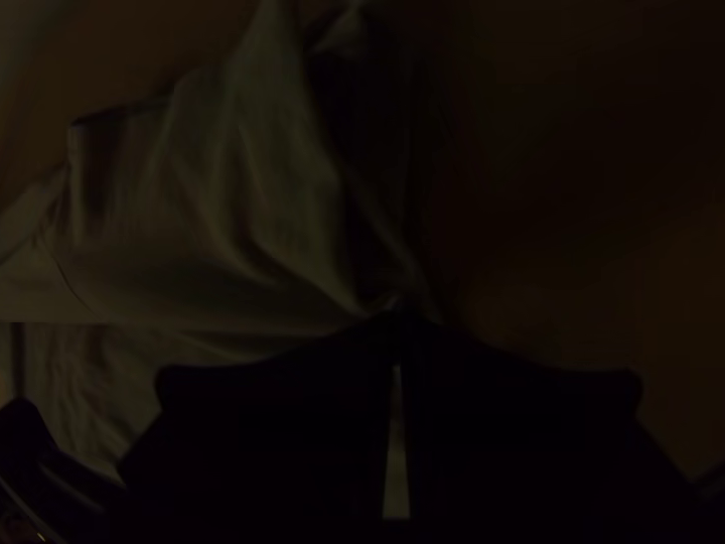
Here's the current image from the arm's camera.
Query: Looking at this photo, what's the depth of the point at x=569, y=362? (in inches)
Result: 4.9
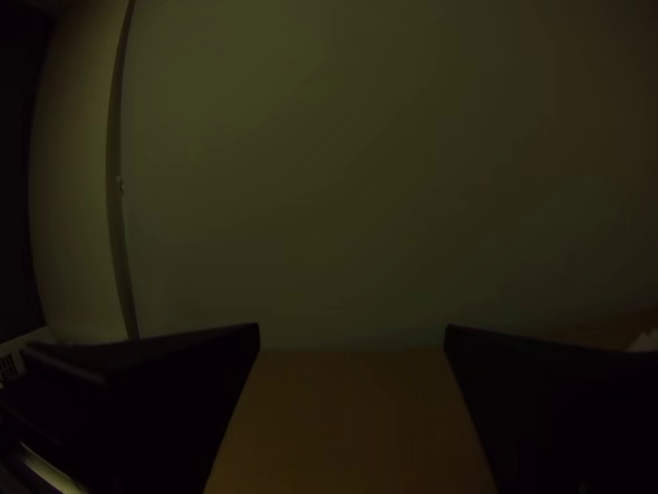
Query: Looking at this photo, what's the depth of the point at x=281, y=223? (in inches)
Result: 23.4
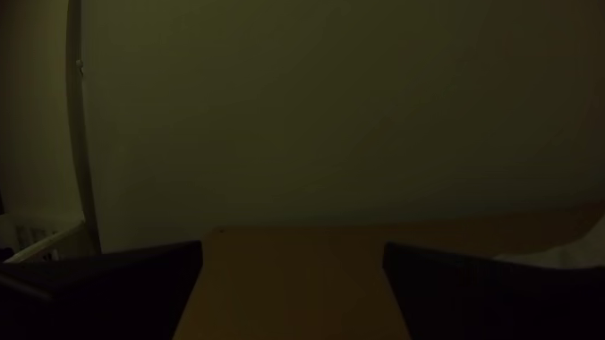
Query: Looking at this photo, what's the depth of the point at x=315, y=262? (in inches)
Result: 16.2
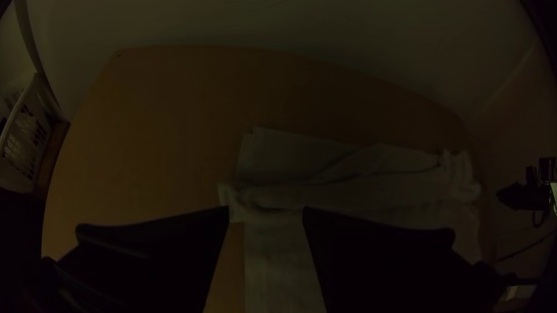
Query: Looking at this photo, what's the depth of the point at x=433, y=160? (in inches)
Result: 12.8
